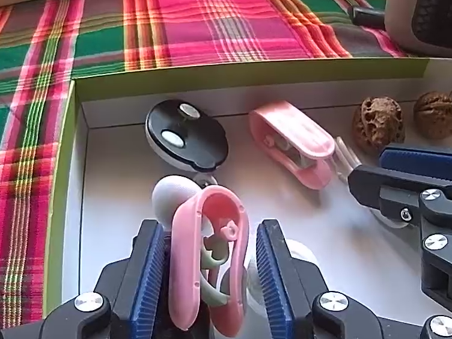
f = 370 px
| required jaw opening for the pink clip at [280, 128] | 25 mm. |
